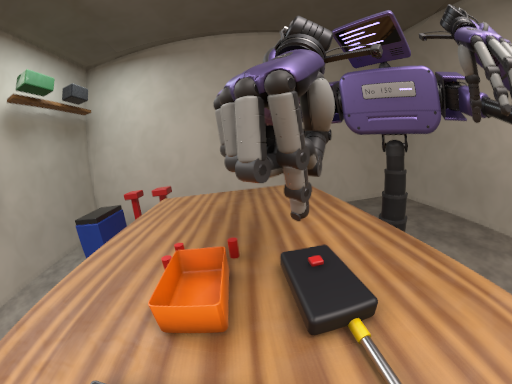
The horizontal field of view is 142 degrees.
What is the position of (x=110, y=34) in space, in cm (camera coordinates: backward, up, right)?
(-176.9, 221.0, -204.1)

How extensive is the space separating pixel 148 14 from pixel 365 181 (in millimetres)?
4254

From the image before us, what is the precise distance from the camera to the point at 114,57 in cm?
241.2

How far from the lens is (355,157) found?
3.229m

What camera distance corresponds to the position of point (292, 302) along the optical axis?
25.3cm

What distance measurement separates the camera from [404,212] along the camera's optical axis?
889 mm

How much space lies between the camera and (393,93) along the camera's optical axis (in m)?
0.718

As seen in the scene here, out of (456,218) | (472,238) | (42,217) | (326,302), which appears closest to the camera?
(326,302)

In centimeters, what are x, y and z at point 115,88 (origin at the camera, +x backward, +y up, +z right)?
(-259.2, 173.5, -235.5)

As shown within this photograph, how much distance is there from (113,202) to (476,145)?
5.515m

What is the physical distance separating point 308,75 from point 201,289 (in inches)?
12.98

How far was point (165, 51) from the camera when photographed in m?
2.576

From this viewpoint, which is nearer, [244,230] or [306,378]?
[306,378]

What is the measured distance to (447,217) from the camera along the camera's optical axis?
1975mm

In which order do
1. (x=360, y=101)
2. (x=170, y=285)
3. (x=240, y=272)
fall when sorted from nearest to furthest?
1. (x=170, y=285)
2. (x=240, y=272)
3. (x=360, y=101)

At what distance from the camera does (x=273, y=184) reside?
317.7cm

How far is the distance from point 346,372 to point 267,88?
0.943ft

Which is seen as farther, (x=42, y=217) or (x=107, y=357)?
(x=42, y=217)

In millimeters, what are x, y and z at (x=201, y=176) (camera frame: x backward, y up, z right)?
(-3042, 234, -824)

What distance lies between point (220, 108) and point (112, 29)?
316.5 centimetres

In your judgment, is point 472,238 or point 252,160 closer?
point 252,160

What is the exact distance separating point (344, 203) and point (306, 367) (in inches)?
23.49

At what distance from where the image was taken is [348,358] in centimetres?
14.7
